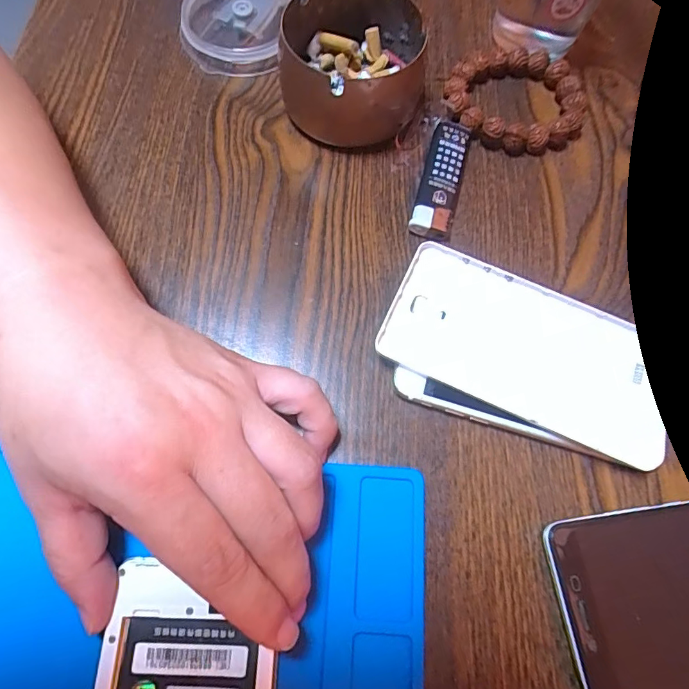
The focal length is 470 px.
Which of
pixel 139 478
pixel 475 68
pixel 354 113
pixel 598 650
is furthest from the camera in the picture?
pixel 475 68

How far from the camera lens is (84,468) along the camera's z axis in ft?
0.51

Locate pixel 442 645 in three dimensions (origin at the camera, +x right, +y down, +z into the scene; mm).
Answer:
(42, 129, 201)

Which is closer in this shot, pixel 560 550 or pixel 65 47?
pixel 560 550

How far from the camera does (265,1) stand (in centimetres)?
32.0

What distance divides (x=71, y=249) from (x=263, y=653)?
0.18 metres

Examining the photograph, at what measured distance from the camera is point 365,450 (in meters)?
0.23

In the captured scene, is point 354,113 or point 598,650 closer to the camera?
point 598,650

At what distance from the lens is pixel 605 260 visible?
27.4 cm

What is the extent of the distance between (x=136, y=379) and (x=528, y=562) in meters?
0.19

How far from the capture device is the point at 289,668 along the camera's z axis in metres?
0.20

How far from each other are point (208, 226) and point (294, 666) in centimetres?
22.4

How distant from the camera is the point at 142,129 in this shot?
0.962 ft

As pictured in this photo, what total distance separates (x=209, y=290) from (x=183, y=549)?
0.14m

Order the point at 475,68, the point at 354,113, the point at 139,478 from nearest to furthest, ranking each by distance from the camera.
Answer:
the point at 139,478 < the point at 354,113 < the point at 475,68

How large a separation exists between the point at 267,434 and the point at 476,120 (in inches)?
9.31

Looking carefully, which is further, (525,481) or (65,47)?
(65,47)

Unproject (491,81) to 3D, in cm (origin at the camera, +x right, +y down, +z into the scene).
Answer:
(10.0, -18.0, 32.1)

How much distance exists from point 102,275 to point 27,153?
7.5 centimetres

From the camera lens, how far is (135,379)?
0.17m

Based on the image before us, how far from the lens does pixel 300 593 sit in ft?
0.60

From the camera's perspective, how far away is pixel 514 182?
0.29 meters

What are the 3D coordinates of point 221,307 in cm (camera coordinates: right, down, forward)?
(-6.7, -2.0, 25.5)
